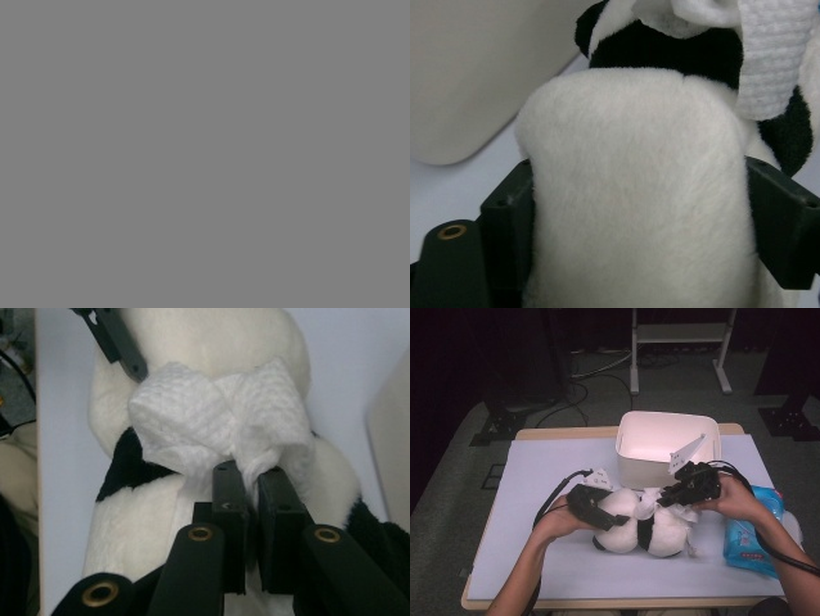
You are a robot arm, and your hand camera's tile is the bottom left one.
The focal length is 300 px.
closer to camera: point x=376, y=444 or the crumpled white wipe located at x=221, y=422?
The crumpled white wipe located at x=221, y=422 is in front.
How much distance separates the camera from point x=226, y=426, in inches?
Point x=226, y=426 sits about 4.3 in away.
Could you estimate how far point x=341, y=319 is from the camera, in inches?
12.0 in, roughly.
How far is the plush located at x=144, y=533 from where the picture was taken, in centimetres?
10.9 cm or so.
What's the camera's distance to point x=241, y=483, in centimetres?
Roughly 8.9 cm from the viewpoint.
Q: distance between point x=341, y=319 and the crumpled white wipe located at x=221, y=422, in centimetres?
Around 27.1 cm.
